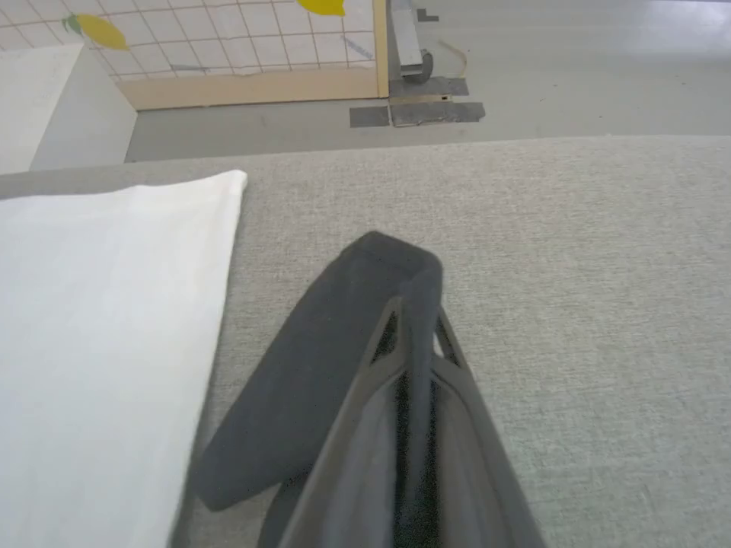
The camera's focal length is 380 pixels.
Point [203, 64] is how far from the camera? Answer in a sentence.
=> Seen from the camera, point [203, 64] lies at a depth of 0.645 meters.
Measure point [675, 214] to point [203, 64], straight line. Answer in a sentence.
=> The Euclidean distance from point [675, 214] to point [203, 64] measures 0.711 meters.
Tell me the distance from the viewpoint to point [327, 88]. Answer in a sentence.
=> From where the picture was taken, point [327, 88] is about 0.688 meters away.
